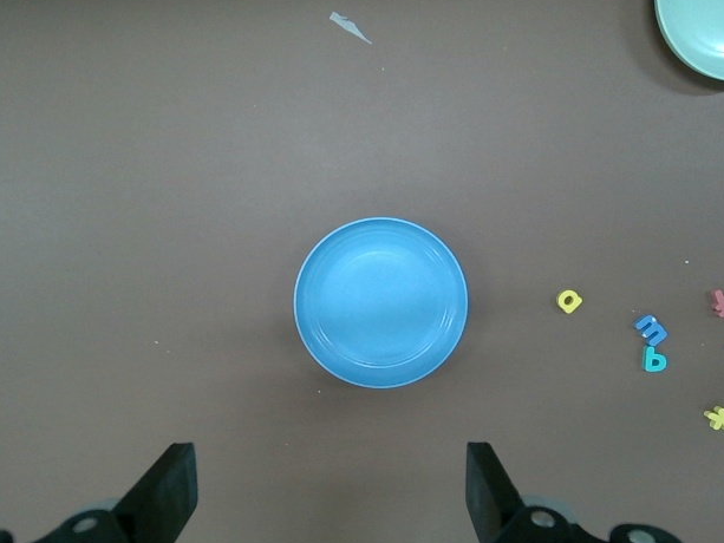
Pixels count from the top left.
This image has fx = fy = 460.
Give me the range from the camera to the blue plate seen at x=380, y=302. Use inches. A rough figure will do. 21 in
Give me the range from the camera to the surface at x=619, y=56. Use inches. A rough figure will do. 20 in
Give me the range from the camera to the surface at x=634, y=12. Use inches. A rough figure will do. 20 in
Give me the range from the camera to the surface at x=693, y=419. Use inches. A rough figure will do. 22 in
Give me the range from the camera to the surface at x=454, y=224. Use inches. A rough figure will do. 21 in
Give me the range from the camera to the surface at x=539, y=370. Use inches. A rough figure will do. 22 in
